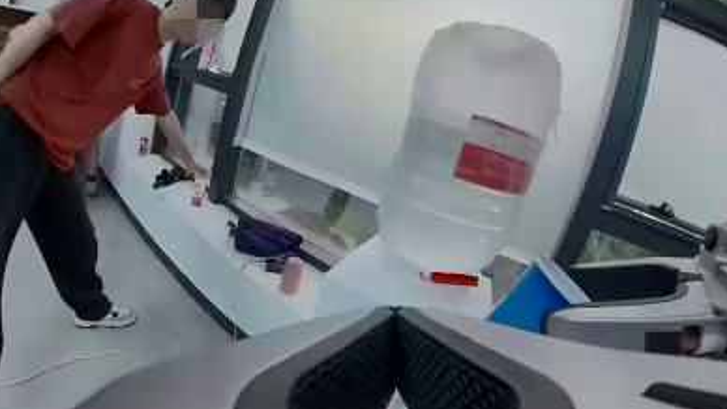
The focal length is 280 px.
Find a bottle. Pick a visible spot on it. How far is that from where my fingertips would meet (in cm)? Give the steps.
Where the fingertips would meet: at (421, 296), depth ≈ 11.0 cm
Bottle: at (486, 85), depth ≈ 40.3 cm
Forward = object depth − fingertip depth = 40.3 − 11.0 = 29.3 cm
Right of the fingertips ≈ 11.8 cm
Down from the fingertips ≈ -17.4 cm
Distance = √(forward² + right² + down²) = √(29.3² + 11.8² + (-17.4)²) = 36.1 cm
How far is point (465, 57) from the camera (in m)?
0.41
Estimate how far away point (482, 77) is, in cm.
40.5
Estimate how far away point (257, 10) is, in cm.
132.2
